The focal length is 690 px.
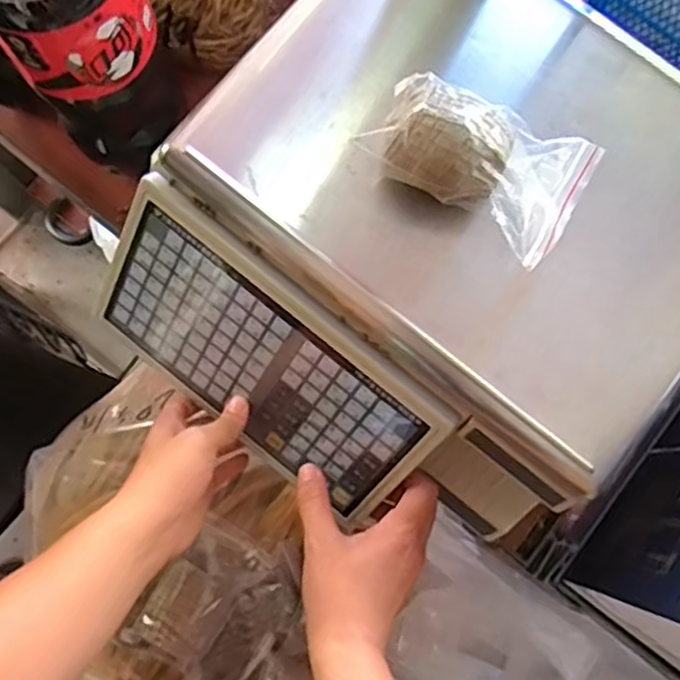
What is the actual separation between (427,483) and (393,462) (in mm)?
32

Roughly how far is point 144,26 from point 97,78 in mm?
49

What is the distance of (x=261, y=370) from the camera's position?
19.23 inches

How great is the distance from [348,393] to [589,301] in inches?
6.48

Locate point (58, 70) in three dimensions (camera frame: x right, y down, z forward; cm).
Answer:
(-18.8, -18.0, 45.9)

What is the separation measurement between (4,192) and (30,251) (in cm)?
10.6

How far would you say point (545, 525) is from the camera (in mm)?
576

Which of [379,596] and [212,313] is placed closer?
[379,596]

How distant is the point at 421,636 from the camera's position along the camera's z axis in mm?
596

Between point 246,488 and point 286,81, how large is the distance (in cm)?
38.7

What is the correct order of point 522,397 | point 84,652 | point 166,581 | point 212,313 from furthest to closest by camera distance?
1. point 166,581
2. point 212,313
3. point 522,397
4. point 84,652

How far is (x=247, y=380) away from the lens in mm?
499

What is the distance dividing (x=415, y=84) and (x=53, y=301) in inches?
37.33

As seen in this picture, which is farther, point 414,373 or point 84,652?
point 414,373

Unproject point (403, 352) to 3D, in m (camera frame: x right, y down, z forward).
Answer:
(0.041, 0.008, 0.451)

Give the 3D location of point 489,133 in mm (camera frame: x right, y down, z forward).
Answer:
(86, -118, 394)

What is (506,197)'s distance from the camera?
1.308ft

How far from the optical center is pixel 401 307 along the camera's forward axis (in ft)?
1.464

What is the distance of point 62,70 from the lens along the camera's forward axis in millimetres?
459

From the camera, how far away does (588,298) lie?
425mm

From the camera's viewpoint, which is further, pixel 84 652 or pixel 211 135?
pixel 211 135

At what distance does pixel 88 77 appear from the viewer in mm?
466

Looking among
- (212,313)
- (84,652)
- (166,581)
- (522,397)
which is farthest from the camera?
(166,581)
